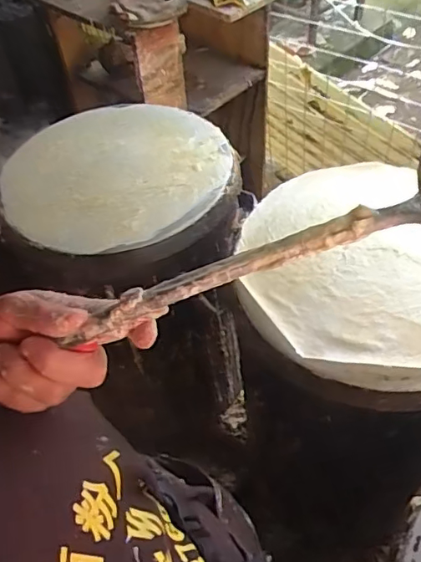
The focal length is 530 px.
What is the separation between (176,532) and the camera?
386 millimetres

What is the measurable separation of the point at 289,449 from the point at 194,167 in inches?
18.27

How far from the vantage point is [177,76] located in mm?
1147

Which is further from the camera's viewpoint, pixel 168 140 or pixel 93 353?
pixel 168 140

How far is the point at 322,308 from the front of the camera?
0.64 metres

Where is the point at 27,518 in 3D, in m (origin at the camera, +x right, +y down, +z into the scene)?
(-0.097, 0.126, 0.282)

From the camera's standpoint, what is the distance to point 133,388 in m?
1.01

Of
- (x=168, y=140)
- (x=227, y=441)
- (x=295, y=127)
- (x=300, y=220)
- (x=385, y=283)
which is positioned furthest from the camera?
(x=295, y=127)

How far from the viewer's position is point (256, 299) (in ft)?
2.15

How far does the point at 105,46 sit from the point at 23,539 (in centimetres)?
132.2

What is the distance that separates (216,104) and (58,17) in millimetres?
437

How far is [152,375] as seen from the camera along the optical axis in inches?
38.67

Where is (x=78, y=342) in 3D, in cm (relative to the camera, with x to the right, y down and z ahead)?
(-7.8, 3.6, 31.3)

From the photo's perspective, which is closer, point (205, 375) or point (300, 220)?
point (300, 220)

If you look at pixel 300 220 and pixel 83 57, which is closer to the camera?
pixel 300 220

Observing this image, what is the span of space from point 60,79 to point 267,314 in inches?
41.24

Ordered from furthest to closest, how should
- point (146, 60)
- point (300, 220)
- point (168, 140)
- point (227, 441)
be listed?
point (227, 441) → point (146, 60) → point (168, 140) → point (300, 220)

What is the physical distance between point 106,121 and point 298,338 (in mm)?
568

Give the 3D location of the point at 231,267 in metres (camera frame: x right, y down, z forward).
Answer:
(0.012, -0.008, 0.289)

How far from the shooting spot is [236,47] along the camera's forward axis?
1.37 meters

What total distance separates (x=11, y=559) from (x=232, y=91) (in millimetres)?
1279

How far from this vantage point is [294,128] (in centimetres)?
167.0

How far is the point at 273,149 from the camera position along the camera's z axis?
1825 millimetres
